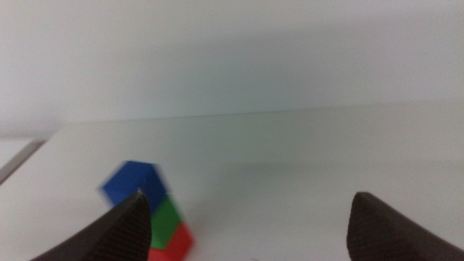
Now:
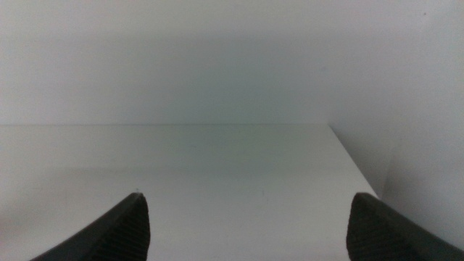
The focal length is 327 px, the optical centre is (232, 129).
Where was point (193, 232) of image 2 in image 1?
hidden
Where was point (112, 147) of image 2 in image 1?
[268, 149]
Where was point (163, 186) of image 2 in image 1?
[325, 195]
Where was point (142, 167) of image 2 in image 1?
[300, 172]
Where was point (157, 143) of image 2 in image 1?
[309, 142]
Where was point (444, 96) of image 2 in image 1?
out of view
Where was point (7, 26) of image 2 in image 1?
[168, 47]
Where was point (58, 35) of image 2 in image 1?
[210, 49]
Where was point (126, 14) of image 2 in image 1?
[269, 19]
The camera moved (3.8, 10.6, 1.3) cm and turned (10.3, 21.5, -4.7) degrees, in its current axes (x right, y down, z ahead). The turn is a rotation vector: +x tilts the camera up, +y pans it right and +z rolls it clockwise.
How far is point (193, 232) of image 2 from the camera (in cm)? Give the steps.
In image 1: hidden, so can't triangulate
Depth ≈ 37.8 cm
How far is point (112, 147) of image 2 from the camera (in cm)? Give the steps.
In image 1: (268, 149)
Lens distortion: small
Without the rotation = (268, 149) rotated by (-10.3, -21.5, 4.7) degrees = (138, 209)
Disparity in y = 209 − 147 = 62 px
Pixels from centre = 209 − 129 = 80 px
Depth = (focal length × move down − pixels from centre × move ahead) / disparity = (327 × 10.6 − 80 × 1.3) / 62 = (3466.2 − 104) / 62 = 3362.2 / 62 = 54.2 cm
